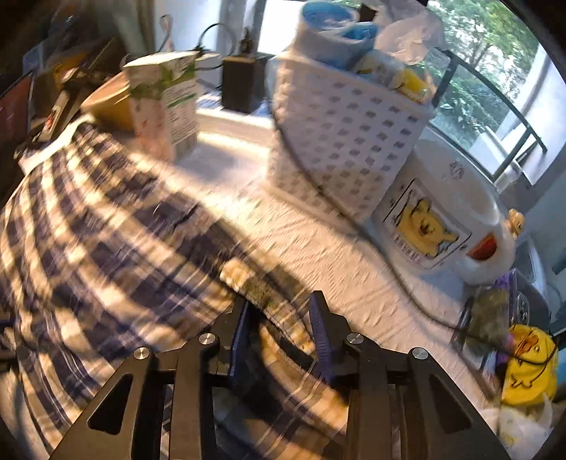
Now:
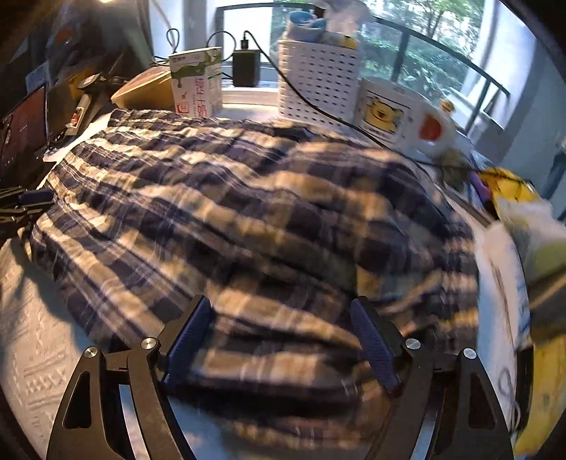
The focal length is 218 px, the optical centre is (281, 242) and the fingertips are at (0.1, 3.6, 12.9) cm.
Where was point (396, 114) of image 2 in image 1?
[446, 237]
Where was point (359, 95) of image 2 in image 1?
[398, 178]
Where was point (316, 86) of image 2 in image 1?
[331, 154]
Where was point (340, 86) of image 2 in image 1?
[373, 165]
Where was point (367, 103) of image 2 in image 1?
[409, 202]
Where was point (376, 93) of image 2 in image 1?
[428, 192]
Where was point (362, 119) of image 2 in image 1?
[391, 219]
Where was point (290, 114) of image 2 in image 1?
[281, 186]
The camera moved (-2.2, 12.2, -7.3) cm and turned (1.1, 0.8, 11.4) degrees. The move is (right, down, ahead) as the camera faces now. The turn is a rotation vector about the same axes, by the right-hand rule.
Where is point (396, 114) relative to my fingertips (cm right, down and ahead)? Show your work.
Match in image 1: (446, 237)
Lens distortion: too large to triangulate
Depth ≈ 19.4 cm
Right of the camera ≈ 13.3 cm
Down from the camera ≈ -14.7 cm
From the fingertips = (right, down, depth) − fingertips = (13.3, -14.7, 19.4) − (0.1, 3.6, 12.9) = (13.2, -18.3, 6.5) cm
Would closing now pinch that exact spot? no
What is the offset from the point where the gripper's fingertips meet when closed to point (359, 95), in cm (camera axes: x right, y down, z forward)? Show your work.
Match in image 1: (398, 178)
Lens distortion: too large to triangulate
Depth ≈ 20.6 cm
Right of the camera ≈ 9.3 cm
Down from the camera ≈ -17.6 cm
From the fingertips = (right, down, depth) − fingertips = (9.3, -17.6, 20.6) − (0.1, 3.6, 12.9) = (9.2, -21.2, 7.7) cm
Would closing now pinch that exact spot? no
